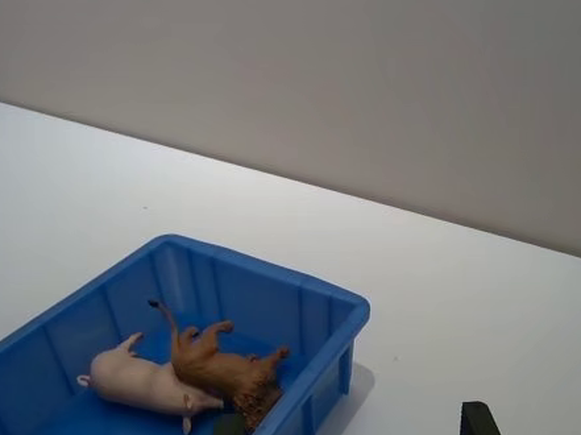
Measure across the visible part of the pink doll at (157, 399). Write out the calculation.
True size ≈ 7.9 cm
Edges: (101, 352), (190, 426)
Size in pixels = √((190 - 101)² + (426 - 352)²) = 116 px
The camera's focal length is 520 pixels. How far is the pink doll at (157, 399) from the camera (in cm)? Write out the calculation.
Distance = focal length · true size / size in pixels = 520 · 7.9 / 116 = 35.4 cm
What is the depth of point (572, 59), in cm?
42.9
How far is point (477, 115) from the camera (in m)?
0.49
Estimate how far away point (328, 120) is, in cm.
57.0
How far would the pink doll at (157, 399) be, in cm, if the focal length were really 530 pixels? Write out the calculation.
Distance = focal length · true size / size in pixels = 530 · 7.9 / 116 = 36.1 cm
